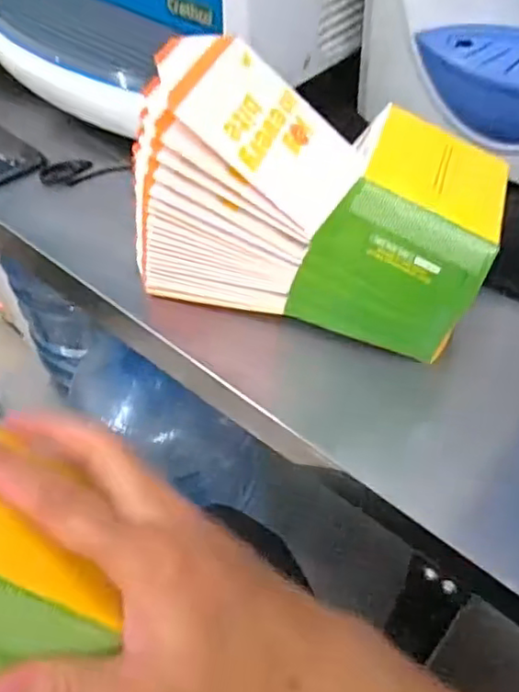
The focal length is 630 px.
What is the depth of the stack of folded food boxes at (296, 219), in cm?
41.2
